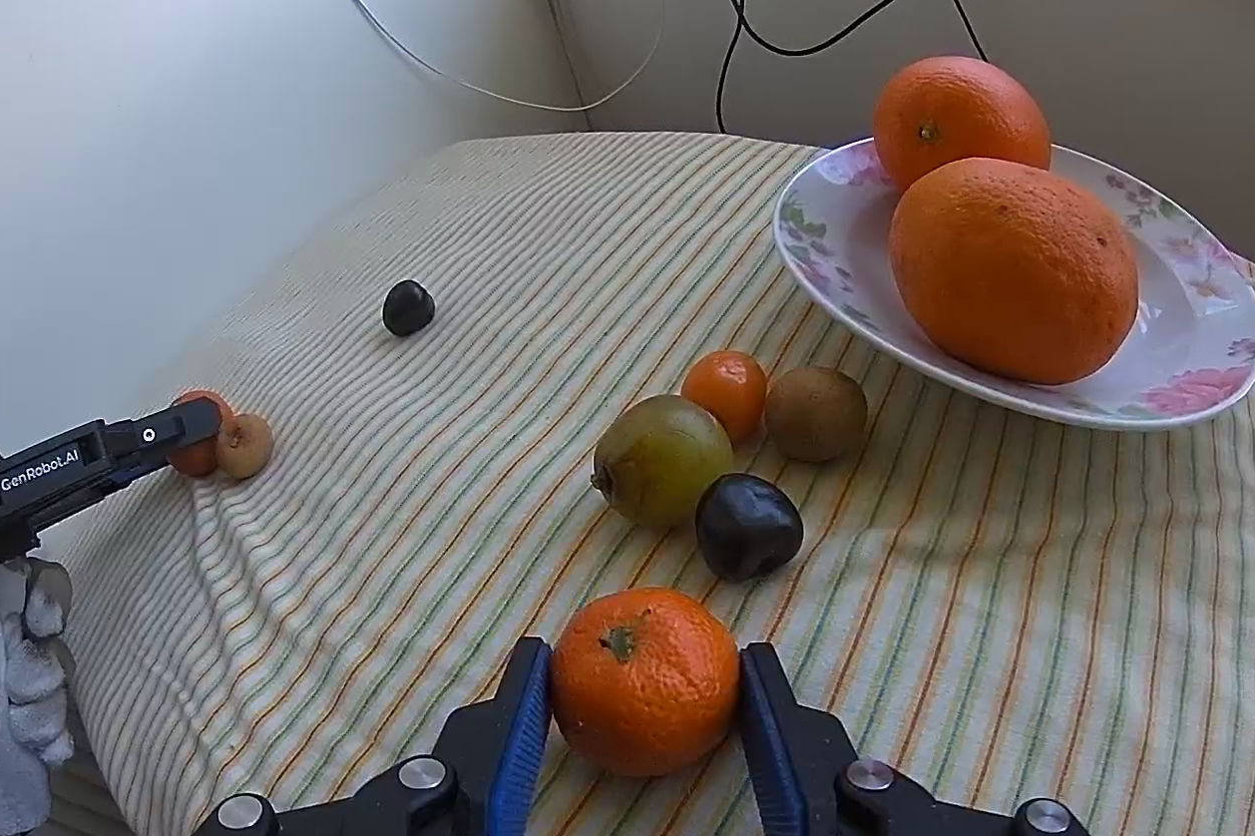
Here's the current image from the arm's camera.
[request] Quick check: width of the dark fruit seen at (747, 527)? Give it in cm.
[reply] About 2.4 cm
[request] Please give distance of the dark fruit seen at (747, 527) from the floral plate seen at (833, 251). Give it in cm.
[reply] About 10.8 cm
[request] How much distance separates the camera from the small tangerine? Give it in cm.
[reply] About 16.0 cm
[request] Which would the camera see as farther away: the dark fruit seen at (747, 527) or the small pale fruit seen at (245, 444)?
[reply] The small pale fruit
